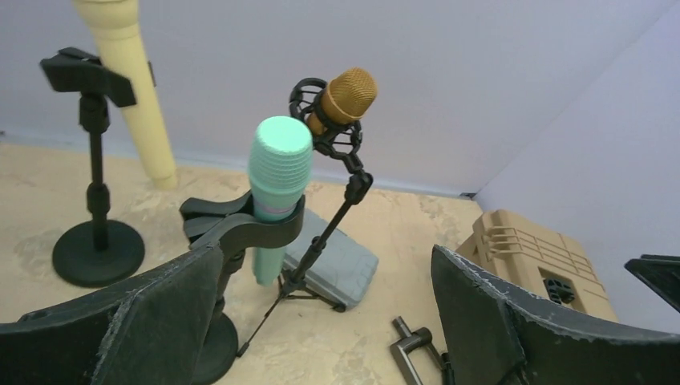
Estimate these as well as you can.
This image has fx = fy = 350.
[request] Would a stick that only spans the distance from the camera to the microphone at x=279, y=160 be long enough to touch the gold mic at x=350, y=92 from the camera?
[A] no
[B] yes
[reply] A
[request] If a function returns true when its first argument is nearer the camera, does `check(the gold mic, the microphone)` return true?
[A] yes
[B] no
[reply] B
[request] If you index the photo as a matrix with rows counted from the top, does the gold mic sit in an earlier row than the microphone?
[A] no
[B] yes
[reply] B
